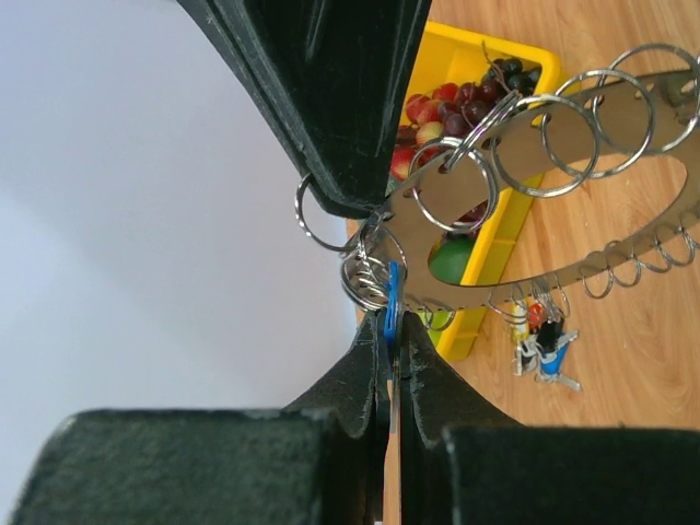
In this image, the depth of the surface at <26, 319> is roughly 67.9 centimeters.
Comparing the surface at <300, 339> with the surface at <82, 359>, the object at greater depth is the surface at <300, 339>.
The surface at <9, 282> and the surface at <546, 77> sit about 71.5 centimeters from each other.
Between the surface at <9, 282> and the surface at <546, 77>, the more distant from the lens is the surface at <9, 282>.
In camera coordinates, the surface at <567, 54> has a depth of 45.3 centimeters.
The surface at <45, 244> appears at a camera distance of 71.0 centimeters.
